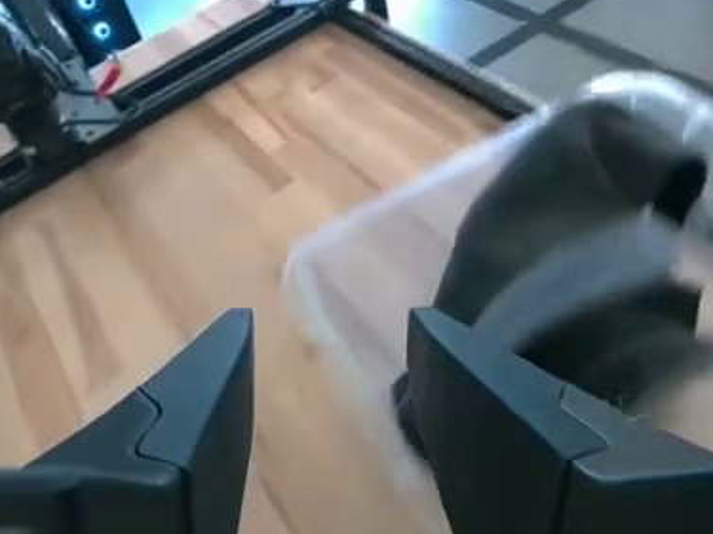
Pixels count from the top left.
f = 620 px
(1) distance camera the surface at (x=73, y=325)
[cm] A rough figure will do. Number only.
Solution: 53
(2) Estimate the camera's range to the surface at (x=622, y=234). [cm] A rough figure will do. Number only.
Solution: 31
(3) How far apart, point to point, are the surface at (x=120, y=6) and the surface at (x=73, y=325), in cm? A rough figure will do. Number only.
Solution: 181
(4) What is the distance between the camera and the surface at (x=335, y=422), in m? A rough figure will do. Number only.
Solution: 0.43
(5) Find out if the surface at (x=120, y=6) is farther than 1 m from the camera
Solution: Yep.
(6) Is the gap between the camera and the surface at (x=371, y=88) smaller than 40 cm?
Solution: Nope.
